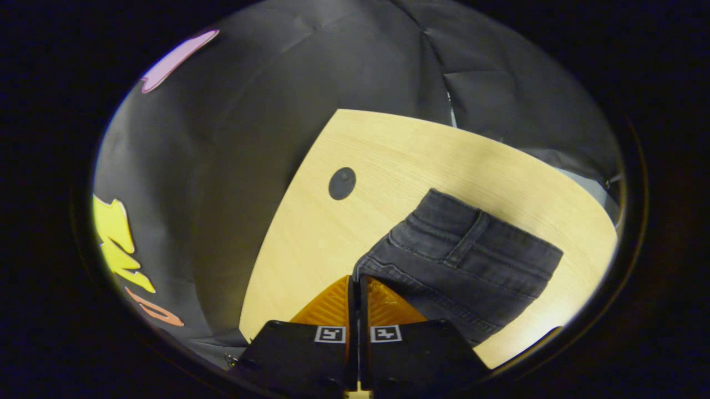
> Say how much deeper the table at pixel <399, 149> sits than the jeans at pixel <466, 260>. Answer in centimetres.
10 cm
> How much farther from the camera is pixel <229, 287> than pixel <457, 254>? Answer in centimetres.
25 cm
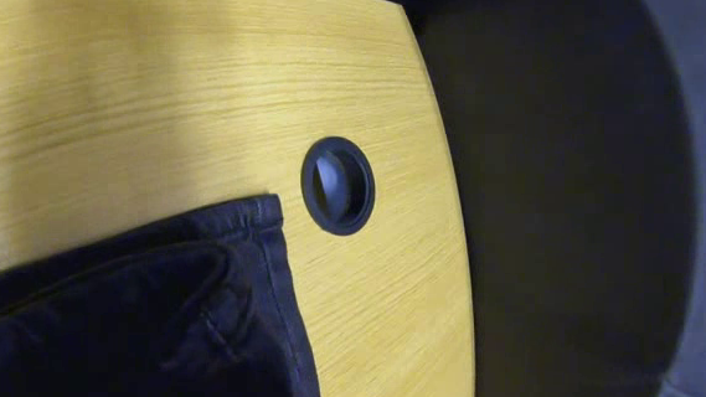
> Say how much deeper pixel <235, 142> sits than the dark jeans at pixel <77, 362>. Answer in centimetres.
8 cm
